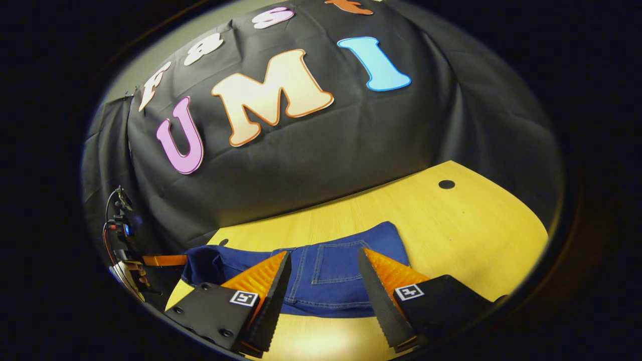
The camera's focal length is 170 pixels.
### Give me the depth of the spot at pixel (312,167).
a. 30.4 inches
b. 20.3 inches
b

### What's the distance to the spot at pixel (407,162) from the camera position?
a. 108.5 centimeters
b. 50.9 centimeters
b

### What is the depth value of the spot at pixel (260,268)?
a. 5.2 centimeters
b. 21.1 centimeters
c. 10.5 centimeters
c

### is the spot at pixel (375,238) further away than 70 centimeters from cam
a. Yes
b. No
b

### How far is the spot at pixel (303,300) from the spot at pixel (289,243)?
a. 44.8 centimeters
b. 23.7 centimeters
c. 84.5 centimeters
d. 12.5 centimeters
b

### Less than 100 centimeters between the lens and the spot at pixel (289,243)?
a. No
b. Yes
b

